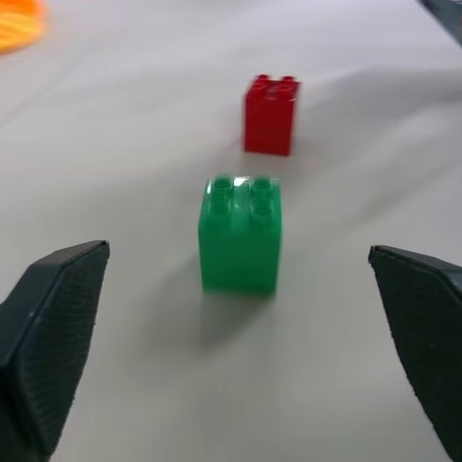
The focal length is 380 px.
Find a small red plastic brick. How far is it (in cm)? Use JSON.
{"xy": [269, 98], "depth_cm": 24.7}
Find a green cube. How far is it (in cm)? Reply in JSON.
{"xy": [240, 221], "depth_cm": 15.0}
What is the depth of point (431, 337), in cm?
7.7
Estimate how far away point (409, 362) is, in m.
0.08
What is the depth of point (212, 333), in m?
0.15
